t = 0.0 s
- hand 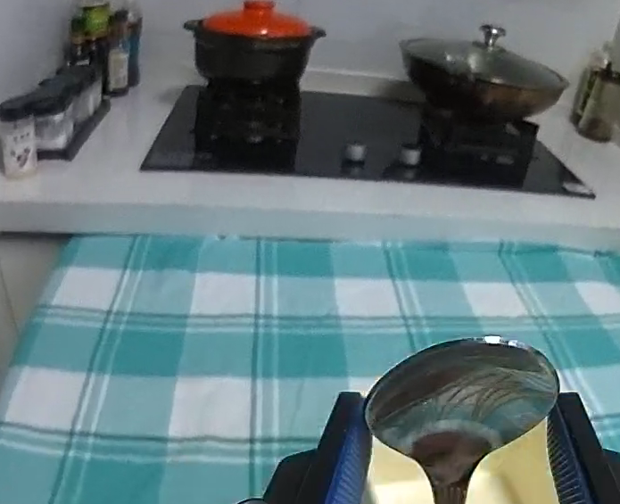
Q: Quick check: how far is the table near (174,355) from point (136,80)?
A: About 0.784 m.
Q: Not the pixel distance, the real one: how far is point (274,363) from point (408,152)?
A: About 0.440 m.
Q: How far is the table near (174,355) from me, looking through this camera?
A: About 0.563 m.
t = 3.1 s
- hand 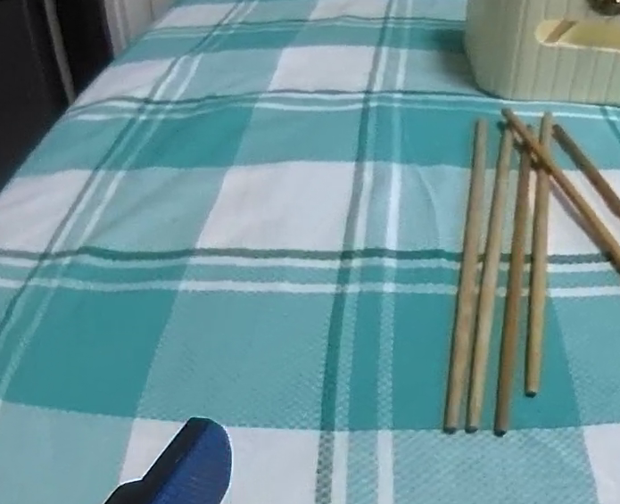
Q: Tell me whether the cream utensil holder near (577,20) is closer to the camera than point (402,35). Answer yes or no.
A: Yes.
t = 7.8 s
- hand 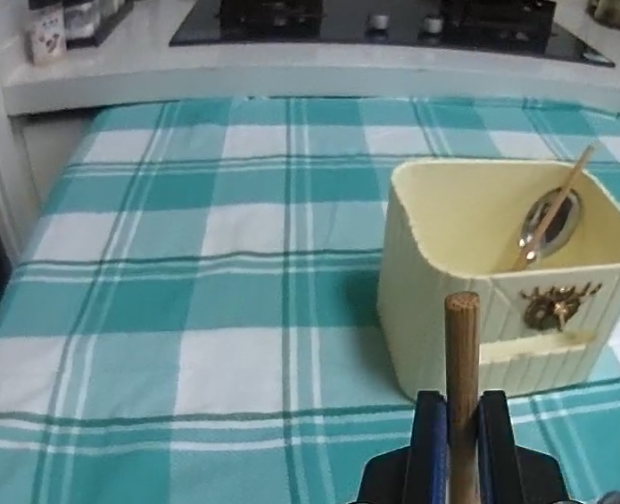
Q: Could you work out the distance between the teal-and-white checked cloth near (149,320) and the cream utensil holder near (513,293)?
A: About 0.282 m.
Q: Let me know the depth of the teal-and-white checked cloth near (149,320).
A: About 0.431 m.
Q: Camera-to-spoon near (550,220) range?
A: About 0.394 m.
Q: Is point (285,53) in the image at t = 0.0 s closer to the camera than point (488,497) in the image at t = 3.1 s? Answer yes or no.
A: No.
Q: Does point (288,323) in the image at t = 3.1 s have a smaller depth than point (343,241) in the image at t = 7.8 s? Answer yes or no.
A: Yes.
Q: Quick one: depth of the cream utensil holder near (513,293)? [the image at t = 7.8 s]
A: About 0.297 m.
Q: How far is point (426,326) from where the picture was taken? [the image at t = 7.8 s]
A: About 0.325 m.
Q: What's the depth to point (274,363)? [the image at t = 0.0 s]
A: About 0.565 m.
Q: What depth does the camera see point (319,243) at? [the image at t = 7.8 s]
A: About 0.508 m.
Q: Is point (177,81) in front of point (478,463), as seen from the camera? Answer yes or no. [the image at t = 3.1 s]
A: No.
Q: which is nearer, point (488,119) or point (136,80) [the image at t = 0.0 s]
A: Point (488,119).
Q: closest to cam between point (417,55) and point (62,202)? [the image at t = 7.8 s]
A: Point (62,202).
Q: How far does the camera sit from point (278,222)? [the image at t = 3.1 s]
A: About 0.291 m.
